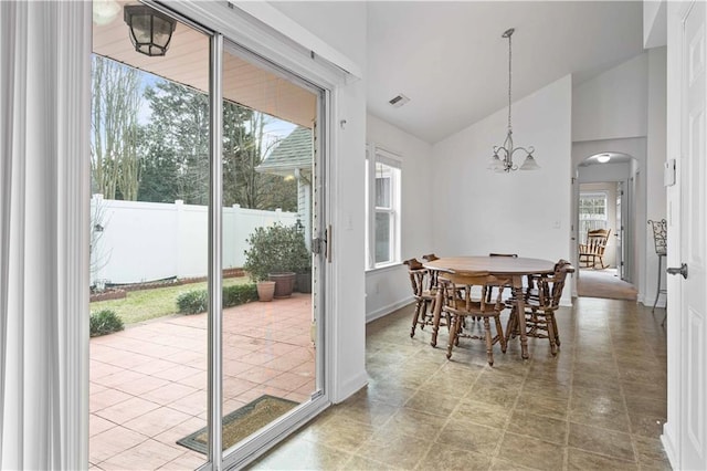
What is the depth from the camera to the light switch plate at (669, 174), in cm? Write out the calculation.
Edge pixels: (669, 159), (669, 186)
Real size across the view ≈ 13.4 cm
Size in the image = 186 - 159 = 27 px
Focal length ≈ 410 px
Distance = focal length * real size / size in the image = 410 * 13.4 / 27 = 203.5 cm
